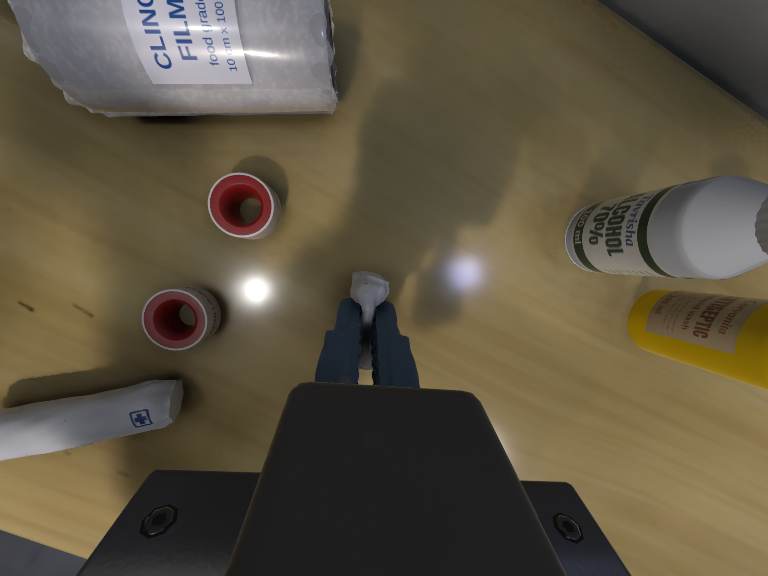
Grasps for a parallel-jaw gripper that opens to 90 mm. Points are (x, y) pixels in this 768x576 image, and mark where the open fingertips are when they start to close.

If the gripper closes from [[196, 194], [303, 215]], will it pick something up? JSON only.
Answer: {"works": true}

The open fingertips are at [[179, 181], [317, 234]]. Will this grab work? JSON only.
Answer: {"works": true}

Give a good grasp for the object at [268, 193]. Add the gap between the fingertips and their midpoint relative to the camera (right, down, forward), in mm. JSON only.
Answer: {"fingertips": [[231, 254], [269, 163]], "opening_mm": 55, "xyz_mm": [-75, -44, 169]}

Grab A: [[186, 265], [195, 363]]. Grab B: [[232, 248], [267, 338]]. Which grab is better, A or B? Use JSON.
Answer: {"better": "A", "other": "misses"}

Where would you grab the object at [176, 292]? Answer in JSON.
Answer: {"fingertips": [[169, 269], [208, 359]]}

